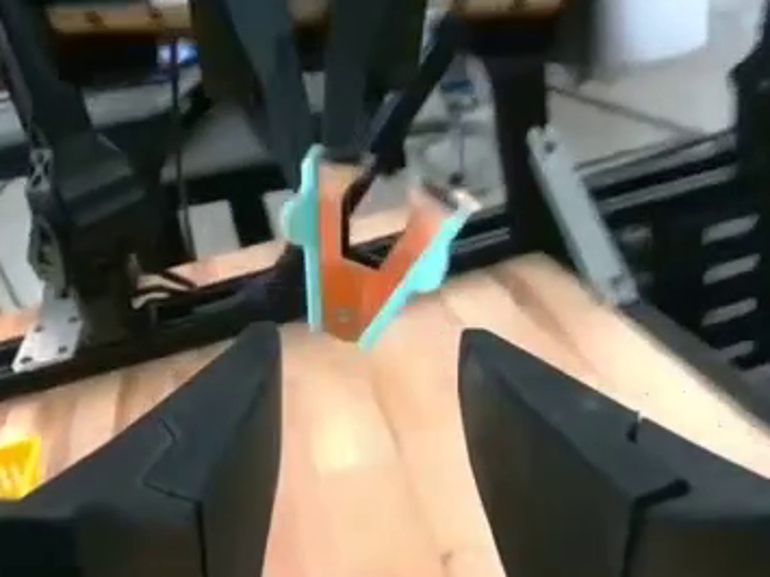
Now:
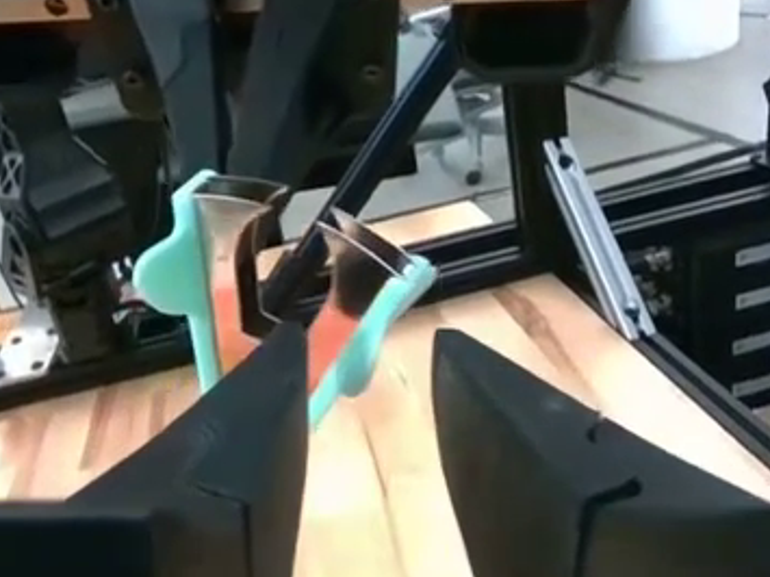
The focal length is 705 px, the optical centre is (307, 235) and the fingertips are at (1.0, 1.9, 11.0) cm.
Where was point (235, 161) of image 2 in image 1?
[328, 138]
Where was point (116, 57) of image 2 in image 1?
[201, 59]
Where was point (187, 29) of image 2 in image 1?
[279, 40]
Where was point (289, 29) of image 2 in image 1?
[351, 40]
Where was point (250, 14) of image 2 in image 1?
[319, 26]
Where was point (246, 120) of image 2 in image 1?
[330, 108]
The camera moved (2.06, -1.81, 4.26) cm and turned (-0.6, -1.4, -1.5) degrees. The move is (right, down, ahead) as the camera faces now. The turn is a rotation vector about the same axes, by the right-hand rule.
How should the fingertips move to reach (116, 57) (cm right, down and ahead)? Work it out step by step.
In image 1: (201, 59)
Lens distortion: small
Without the rotation = (201, 59) rotated by (0.6, 1.4, 1.5) degrees = (223, 49)
Disparity in x = 223 - 116 = 107 px
Pixels from centre = 223 - 307 = -84 px
Depth = (focal length * move right - pixels from centre * move ahead) / disparity = (705 * 2.06 - (-84) * 4.26) / 107 = (1452.3 - (-357.84)) / 107 = 1810.14 / 107 = 16.9 cm
Right of the camera = (x - centre x) * depth / focal length = (116 - 307) * 16.9 / 705 = -4.6 cm
Down from the camera = (y - centre y) * depth / focal length = (57 - 235) * 16.9 / 705 = -4.3 cm
Offset = (right, down, depth) - fingertips = (-4.6, -4.3, 16.9) - (1.0, 1.9, 11.0) = (-5.6, -6.2, 5.9) cm
Is that point where the fingertips would close? no
